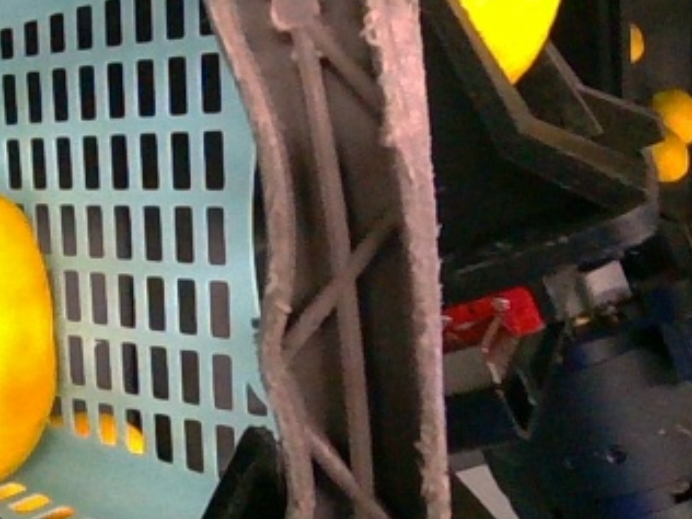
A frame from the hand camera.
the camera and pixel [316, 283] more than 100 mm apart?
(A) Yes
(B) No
(B)
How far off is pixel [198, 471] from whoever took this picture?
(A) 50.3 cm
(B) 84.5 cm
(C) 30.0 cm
(C)
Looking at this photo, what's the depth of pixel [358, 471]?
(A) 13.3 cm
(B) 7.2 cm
(B)
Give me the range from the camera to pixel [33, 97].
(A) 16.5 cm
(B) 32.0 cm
(B)
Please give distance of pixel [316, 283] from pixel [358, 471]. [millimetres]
16 mm
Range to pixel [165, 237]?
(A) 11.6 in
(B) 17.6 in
(A)
